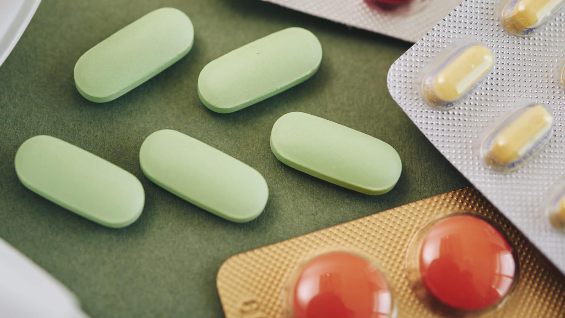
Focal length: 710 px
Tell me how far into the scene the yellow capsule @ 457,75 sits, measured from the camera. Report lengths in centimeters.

9.5 centimeters

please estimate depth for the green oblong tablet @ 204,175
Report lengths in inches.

3.7 inches

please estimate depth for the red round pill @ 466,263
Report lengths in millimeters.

92 millimeters

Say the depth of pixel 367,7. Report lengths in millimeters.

108 millimeters

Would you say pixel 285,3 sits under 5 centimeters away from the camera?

no

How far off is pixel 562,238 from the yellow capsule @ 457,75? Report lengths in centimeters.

2.5 centimeters

